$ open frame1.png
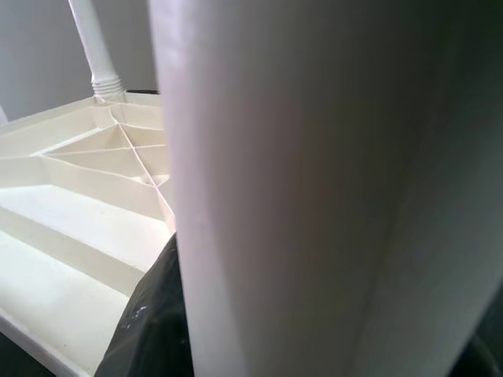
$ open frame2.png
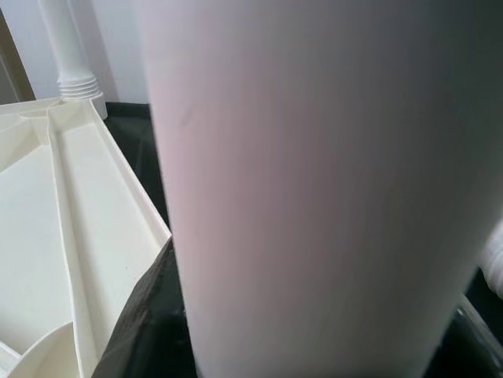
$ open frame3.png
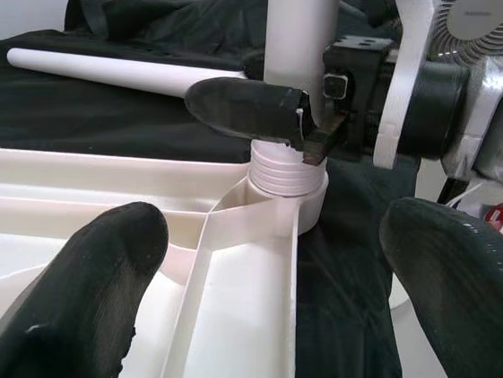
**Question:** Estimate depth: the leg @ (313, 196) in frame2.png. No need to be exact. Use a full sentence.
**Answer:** The z-distance from the camera to the leg @ (313, 196) in frame2.png is 0.05 metres.

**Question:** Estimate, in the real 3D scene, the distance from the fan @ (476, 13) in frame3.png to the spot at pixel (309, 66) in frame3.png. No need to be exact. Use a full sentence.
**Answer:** The fan @ (476, 13) in frame3.png and the spot at pixel (309, 66) in frame3.png are 0.35 metres apart.

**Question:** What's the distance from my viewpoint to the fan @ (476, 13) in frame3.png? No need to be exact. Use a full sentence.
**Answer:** The camera sees the fan @ (476, 13) in frame3.png at a depth of 0.42 metres.

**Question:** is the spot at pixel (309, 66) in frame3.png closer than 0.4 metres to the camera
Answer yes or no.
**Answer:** yes

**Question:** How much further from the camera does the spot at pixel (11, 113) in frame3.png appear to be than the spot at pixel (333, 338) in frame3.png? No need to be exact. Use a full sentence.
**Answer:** With the spot at pixel (333, 338) in frame3.png set to zero depth, the spot at pixel (11, 113) in frame3.png sits at 0.18 metres.

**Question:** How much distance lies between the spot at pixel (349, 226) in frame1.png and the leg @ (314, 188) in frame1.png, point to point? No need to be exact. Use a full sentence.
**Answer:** The segment joining the spot at pixel (349, 226) in frame1.png and the leg @ (314, 188) in frame1.png has a length of 0.01 metres.

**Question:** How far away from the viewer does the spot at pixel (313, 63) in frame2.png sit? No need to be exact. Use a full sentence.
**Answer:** Looking through the camera, the spot at pixel (313, 63) in frame2.png is about 0.04 metres away.

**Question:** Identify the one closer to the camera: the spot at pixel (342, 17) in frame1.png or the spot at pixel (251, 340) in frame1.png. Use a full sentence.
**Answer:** Looking at the spot at pixel (342, 17) in frame1.png and the spot at pixel (251, 340) in frame1.png, what sits nearer the lens is the spot at pixel (342, 17) in frame1.png.

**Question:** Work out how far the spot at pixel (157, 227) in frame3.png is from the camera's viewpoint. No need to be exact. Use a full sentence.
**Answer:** Measured from the camera, the spot at pixel (157, 227) in frame3.png is 0.10 metres away.

